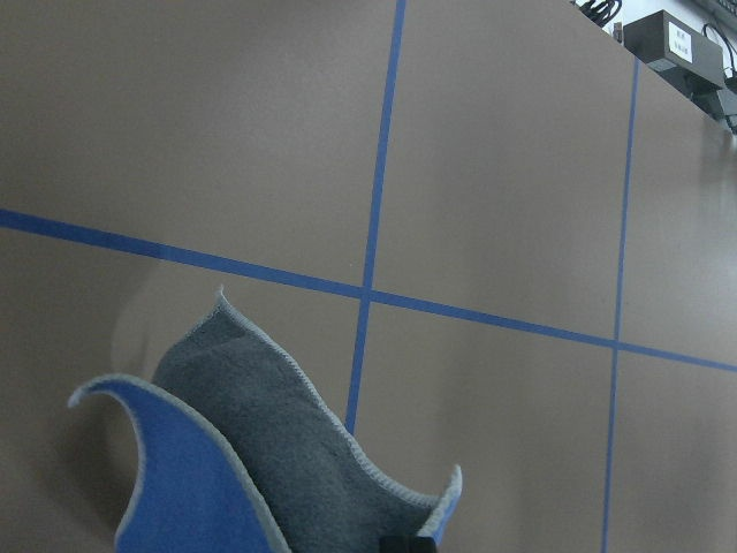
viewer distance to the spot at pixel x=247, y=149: 40.0 centimetres
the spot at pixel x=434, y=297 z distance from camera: 50.5 centimetres
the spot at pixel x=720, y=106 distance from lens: 101.1 centimetres
